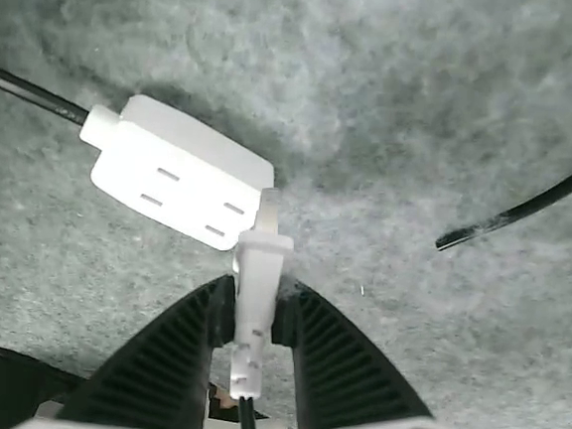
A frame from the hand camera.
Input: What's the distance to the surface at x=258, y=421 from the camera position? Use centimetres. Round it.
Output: 26cm
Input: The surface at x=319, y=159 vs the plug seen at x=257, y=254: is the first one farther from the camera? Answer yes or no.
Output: yes
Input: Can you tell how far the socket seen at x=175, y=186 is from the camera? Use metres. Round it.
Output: 0.13m
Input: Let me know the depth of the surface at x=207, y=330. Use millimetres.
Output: 107mm
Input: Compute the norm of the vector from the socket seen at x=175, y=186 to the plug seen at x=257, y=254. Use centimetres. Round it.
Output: 4cm
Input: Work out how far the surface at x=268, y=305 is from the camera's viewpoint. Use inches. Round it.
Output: 5in
